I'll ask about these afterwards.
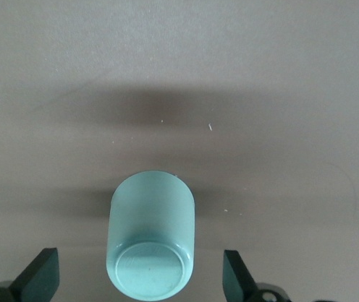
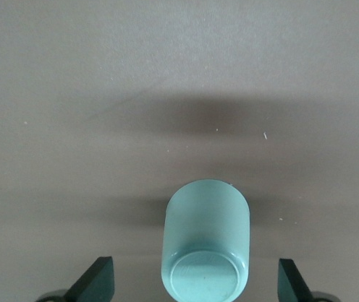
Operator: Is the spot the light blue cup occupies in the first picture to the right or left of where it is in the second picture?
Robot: left
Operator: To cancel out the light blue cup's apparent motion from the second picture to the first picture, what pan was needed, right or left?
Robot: left
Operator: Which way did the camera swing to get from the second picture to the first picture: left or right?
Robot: right
